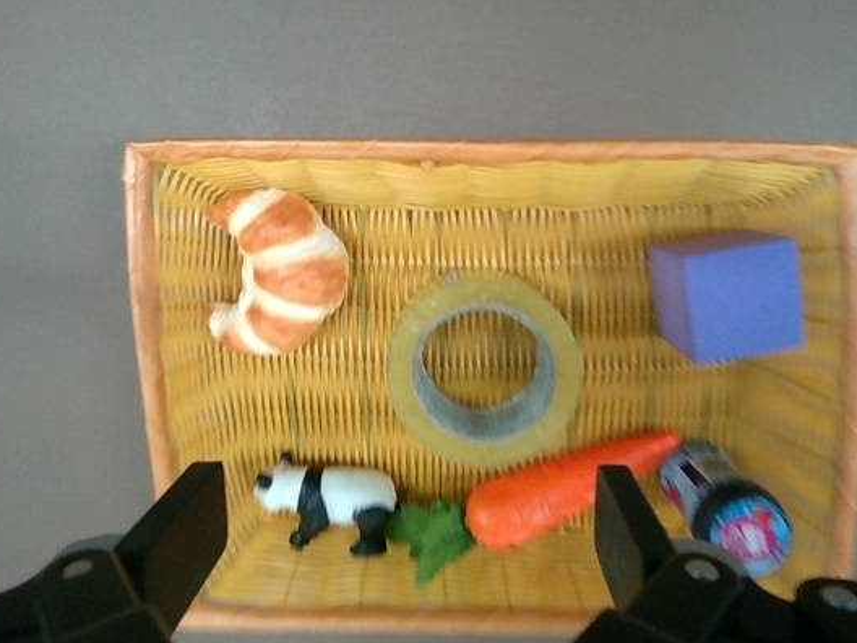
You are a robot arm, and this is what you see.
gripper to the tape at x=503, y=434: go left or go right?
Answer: right
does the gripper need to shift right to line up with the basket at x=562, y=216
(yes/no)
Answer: yes
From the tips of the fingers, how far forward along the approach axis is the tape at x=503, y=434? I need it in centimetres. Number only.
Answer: 20.7
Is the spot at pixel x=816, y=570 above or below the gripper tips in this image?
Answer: below
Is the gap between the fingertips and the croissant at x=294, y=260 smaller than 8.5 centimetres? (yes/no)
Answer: no
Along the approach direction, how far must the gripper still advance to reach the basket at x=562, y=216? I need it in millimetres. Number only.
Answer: 237
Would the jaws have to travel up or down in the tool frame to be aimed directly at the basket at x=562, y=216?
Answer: up
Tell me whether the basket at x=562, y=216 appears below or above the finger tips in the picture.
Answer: above
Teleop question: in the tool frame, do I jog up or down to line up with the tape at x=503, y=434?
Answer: down
